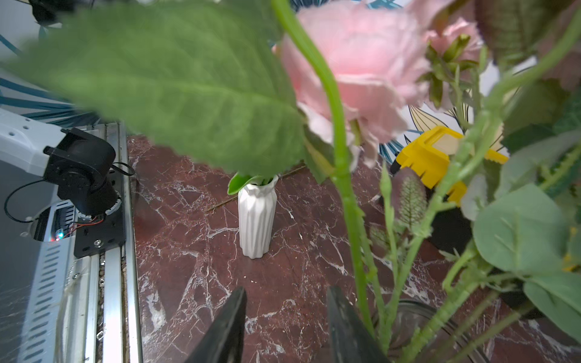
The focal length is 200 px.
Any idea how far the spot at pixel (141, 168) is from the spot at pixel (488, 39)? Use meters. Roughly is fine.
approximately 0.62 m
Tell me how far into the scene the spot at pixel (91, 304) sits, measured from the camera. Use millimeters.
approximately 312 mm
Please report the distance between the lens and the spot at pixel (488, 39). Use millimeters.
approximately 67 mm
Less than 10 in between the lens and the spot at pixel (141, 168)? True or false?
false
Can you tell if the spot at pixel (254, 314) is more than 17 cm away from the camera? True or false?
true
